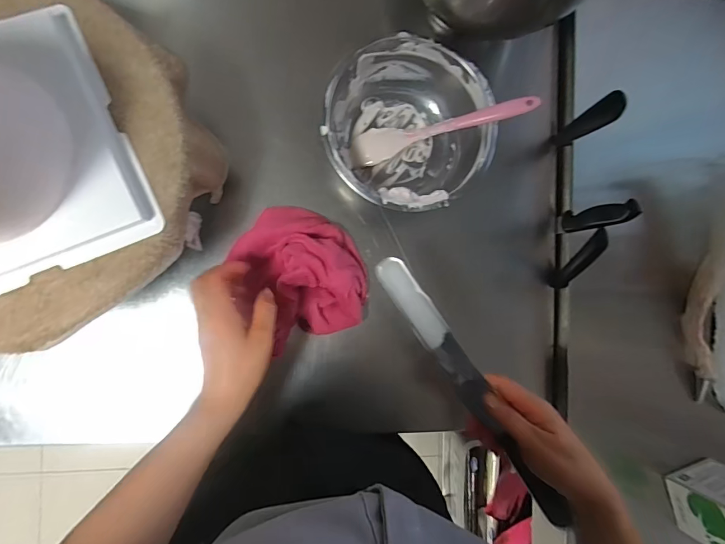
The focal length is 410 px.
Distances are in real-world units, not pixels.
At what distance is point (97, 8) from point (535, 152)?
0.495 metres

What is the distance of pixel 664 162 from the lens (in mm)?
564

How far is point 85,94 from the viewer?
0.307 m

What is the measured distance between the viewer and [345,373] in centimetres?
44.7

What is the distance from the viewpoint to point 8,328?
0.312 metres

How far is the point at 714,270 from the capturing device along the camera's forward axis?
512mm

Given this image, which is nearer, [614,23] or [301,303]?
[301,303]

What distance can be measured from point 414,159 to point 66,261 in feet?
1.192

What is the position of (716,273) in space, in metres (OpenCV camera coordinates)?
(0.441, 0.002, 0.510)

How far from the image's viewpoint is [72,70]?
0.999 ft

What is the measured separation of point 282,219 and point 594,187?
0.505 m

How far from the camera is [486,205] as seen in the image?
23.17 inches

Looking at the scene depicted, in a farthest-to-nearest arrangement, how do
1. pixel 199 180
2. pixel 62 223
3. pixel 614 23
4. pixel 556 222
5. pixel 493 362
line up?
1. pixel 614 23
2. pixel 493 362
3. pixel 556 222
4. pixel 199 180
5. pixel 62 223

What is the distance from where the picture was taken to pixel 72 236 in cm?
31.4

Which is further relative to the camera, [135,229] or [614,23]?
[614,23]

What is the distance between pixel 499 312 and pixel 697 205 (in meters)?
0.272

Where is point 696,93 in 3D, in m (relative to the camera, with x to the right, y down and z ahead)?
(0.446, -0.238, 0.546)

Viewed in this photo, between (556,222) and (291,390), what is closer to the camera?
(291,390)

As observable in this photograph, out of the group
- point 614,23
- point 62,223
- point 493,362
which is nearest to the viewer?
point 62,223

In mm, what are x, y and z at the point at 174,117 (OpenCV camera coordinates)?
(-150, -124, 327)

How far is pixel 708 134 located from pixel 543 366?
0.365 meters

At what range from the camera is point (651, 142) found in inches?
23.12
